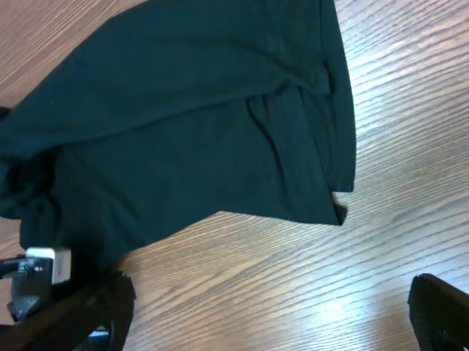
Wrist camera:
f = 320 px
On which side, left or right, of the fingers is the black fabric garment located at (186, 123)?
left
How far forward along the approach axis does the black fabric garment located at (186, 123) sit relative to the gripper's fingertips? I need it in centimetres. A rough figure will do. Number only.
31
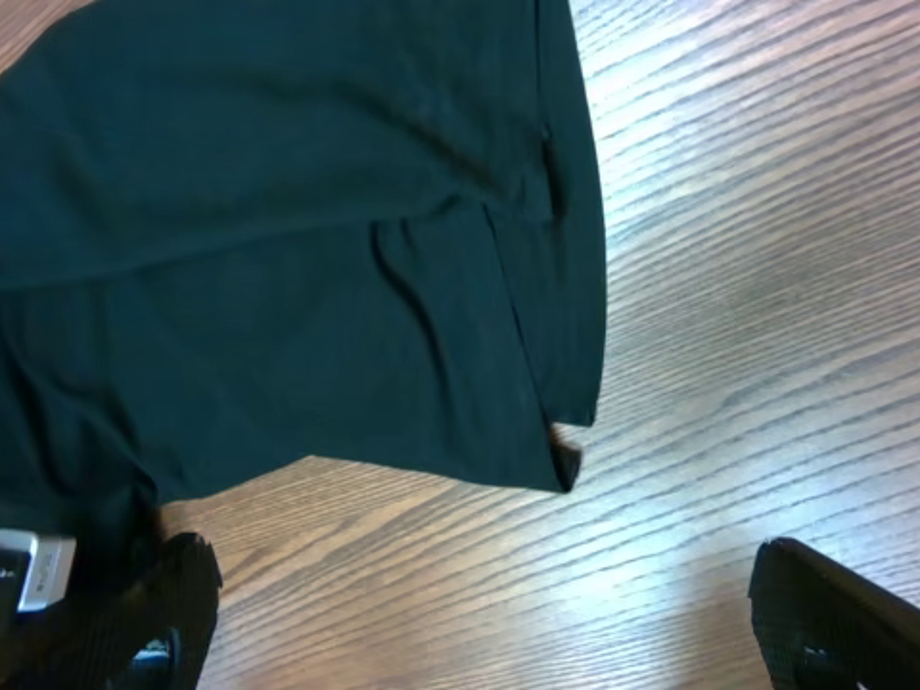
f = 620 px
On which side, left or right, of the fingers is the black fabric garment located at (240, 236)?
left
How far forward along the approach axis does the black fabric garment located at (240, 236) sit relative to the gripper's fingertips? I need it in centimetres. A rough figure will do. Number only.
26
